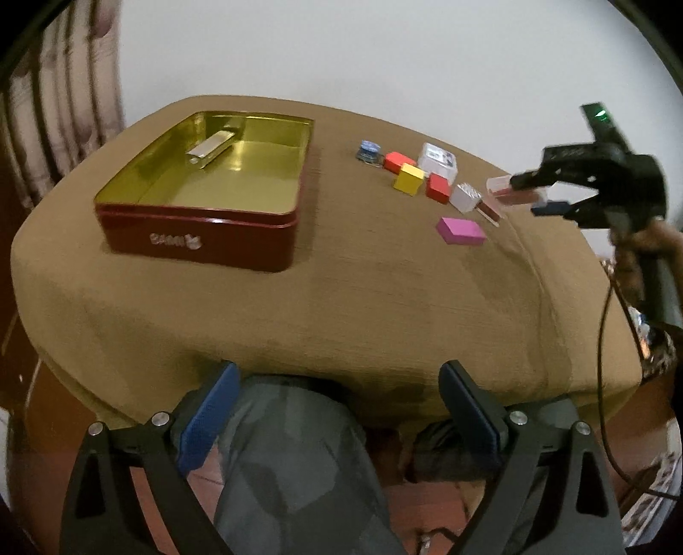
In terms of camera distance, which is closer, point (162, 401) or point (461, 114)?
point (162, 401)

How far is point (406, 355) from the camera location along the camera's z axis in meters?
0.196

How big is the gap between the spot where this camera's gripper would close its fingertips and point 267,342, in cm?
6.9

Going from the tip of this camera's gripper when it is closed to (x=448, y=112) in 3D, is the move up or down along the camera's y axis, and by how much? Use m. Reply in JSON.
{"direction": "up", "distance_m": 0.456}

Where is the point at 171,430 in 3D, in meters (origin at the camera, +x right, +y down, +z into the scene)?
(-0.052, 0.045, 0.060)

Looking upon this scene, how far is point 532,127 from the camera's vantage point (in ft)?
1.492

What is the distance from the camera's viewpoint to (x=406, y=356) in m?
0.196

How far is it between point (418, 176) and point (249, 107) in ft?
1.348

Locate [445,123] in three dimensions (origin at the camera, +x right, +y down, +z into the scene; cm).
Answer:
(26.0, -40.2, 51.3)

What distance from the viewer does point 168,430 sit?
0.060 metres

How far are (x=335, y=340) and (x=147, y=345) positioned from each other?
0.488 feet

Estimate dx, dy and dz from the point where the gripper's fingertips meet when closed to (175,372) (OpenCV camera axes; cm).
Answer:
(-13.1, 3.4, 4.1)

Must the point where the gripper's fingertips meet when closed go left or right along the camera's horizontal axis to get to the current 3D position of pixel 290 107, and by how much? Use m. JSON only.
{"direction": "left", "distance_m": 0.108}

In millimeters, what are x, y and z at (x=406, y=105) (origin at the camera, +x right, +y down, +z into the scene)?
(157, -428, 493)

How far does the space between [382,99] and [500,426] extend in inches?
25.36

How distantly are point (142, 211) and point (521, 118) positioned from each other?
782 mm

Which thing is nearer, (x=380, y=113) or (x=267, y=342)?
(x=267, y=342)

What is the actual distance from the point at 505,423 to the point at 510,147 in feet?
2.448

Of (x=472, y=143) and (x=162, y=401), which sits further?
(x=472, y=143)

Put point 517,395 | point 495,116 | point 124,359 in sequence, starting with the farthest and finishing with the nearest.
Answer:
point 495,116 → point 517,395 → point 124,359

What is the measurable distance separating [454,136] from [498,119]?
5.38 inches

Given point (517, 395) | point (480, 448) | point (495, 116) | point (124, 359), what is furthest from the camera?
point (495, 116)

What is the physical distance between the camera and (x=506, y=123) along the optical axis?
472 millimetres

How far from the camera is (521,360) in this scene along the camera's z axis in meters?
0.224

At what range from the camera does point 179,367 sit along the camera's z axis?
0.169m

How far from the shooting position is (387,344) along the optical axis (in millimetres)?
198

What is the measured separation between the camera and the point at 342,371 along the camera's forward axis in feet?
0.612
